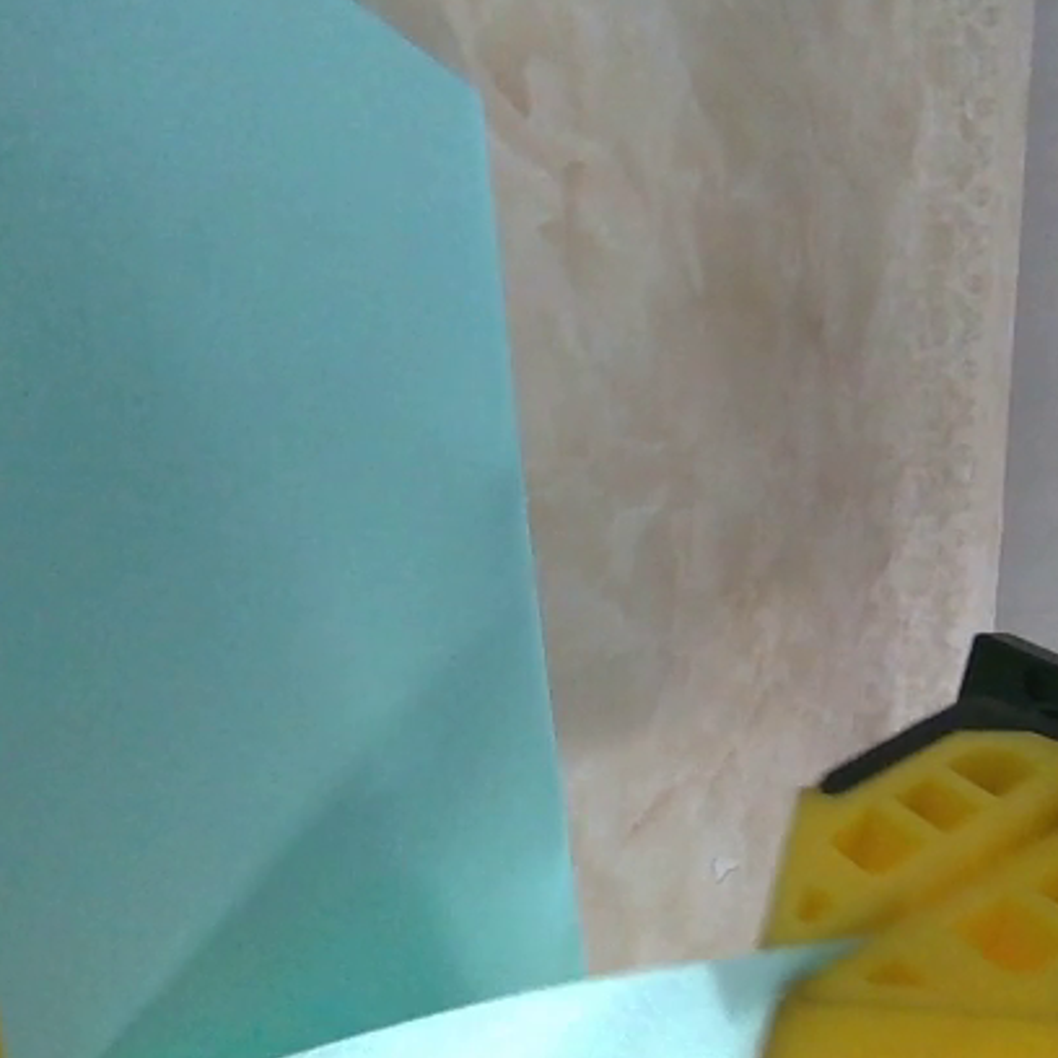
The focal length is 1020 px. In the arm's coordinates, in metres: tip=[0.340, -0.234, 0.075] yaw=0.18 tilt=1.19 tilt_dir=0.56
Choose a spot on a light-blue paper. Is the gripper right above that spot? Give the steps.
Light-blue paper: at (164, 130)
Where the gripper would land: (215, 866)
Gap right in the image ≈ -0.005 m
Gap up in the image ≈ 0.080 m
Image right, in the arm's axes = (cos(yaw), sin(yaw)) = (cos(0.18), sin(0.18)) = (0.984, 0.179)
Image up, in the arm's axes = (-sin(yaw), cos(yaw)) = (-0.179, 0.984)
Move = gap right × image right + gap up × image up = -0.005 × (0.984, 0.179) + 0.080 × (-0.179, 0.984) = (-0.019, 0.078) m
Goal = tip + move = (0.340, -0.234) + (-0.019, 0.078) = (0.321, -0.156) m
Distance to move = √((-0.019)² + 0.078²) = 0.080 m
Lined up (within 0.02 m)? 0.080 ≥ 0.02, so no
